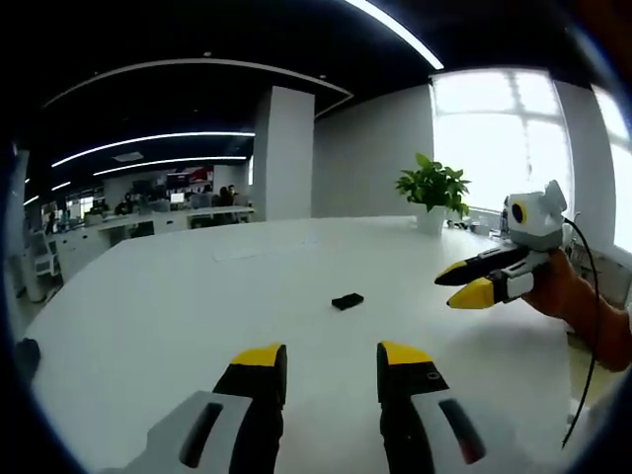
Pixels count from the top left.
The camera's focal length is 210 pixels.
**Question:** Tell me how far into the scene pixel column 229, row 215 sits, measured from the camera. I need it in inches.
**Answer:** I'd say 144.6 inches.

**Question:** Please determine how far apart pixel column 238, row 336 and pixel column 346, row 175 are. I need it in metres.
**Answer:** It's about 3.298 metres.

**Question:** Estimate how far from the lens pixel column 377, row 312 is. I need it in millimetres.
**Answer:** The camera is 244 millimetres from pixel column 377, row 312.

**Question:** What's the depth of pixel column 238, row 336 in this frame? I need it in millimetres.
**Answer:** It's about 188 millimetres away.

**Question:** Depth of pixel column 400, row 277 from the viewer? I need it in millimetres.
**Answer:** 353 millimetres, roughly.

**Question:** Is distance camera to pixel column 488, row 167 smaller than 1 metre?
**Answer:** nope

